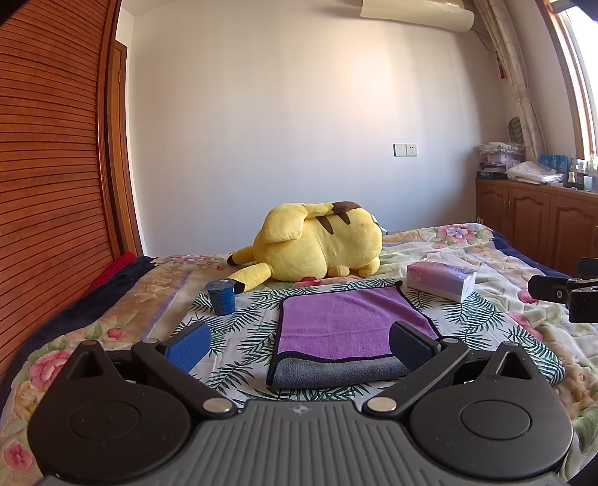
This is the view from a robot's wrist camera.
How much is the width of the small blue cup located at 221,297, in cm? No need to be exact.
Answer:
6
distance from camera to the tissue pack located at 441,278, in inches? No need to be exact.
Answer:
22
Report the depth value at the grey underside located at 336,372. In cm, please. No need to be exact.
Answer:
35
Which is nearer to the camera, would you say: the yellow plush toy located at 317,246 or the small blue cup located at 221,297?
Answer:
small blue cup
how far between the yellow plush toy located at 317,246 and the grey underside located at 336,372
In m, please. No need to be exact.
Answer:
0.47
